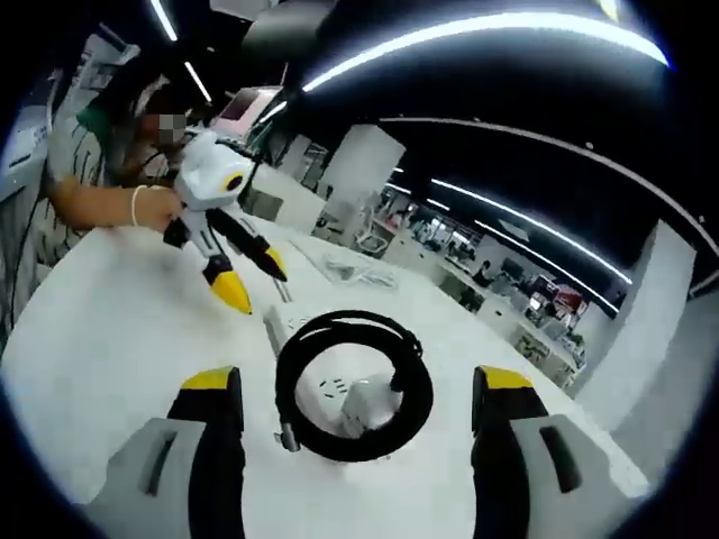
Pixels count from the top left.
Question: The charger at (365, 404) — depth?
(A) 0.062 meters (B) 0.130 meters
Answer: (B) 0.130 meters

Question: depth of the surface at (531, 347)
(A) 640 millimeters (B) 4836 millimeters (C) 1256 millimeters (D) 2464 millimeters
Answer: (D) 2464 millimeters

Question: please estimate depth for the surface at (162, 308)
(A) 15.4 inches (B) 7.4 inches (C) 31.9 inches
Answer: (B) 7.4 inches

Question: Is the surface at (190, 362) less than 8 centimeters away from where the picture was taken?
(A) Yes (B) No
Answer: (B) No

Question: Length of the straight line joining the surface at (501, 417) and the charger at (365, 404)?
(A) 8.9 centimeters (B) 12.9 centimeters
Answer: (A) 8.9 centimeters

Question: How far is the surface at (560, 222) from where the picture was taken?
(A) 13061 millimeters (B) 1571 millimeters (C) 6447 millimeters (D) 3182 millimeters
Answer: (D) 3182 millimeters

